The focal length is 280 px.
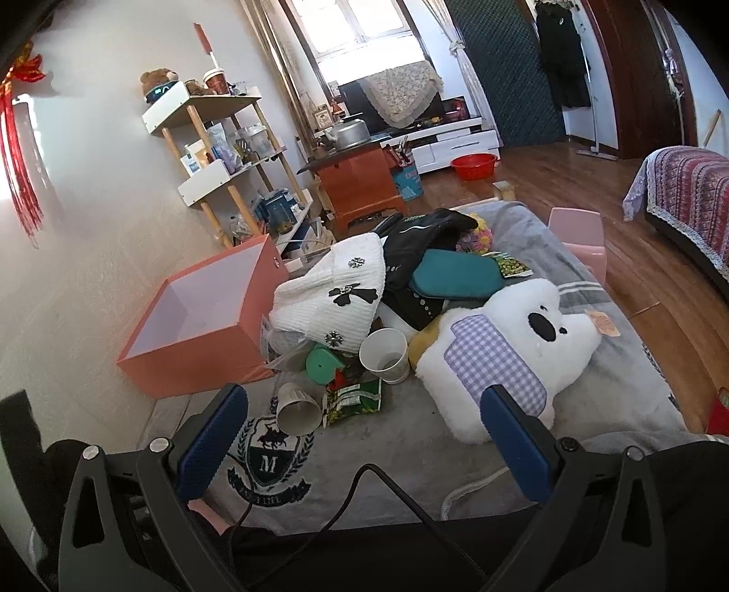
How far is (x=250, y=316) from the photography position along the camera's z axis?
39.3 centimetres

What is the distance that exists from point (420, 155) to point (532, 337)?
2138 millimetres

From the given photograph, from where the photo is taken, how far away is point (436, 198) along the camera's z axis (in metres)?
1.661

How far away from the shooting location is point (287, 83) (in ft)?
3.872

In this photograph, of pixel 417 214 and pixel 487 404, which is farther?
pixel 417 214

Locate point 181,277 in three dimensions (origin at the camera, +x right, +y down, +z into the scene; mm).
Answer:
(-452, -60, 597)

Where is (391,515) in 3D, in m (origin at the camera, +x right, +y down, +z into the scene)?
(0.030, 0.210, 0.213)

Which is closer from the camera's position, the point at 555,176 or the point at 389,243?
the point at 389,243

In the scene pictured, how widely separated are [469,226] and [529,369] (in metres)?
0.235

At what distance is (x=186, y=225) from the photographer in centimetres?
71.7

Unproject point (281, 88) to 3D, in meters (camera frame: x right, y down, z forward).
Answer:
(-0.451, -1.222, 1.208)

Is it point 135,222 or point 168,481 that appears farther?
point 135,222

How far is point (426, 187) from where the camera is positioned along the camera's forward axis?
188.8cm

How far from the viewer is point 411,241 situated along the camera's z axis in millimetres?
345

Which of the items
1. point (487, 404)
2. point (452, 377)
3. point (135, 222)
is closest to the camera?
point (487, 404)

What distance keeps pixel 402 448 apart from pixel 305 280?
25.7cm

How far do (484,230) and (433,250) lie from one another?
150 millimetres

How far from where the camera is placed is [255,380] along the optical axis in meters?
0.421

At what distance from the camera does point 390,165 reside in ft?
4.833

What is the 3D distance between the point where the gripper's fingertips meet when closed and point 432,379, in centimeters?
14.5

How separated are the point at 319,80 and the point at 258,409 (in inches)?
98.83

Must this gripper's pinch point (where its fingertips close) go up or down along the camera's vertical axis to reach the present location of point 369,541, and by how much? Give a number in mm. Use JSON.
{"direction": "down", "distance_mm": 153}

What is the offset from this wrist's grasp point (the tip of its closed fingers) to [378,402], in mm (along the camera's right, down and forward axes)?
(20, 81, 178)

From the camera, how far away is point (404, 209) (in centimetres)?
160.4

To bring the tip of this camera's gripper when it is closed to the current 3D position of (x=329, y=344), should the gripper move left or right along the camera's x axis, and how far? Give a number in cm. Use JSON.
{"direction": "left", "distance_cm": 3.9}

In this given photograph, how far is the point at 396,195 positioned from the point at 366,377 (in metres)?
1.416

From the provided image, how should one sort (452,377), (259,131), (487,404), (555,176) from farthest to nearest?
(555,176) → (259,131) → (452,377) → (487,404)
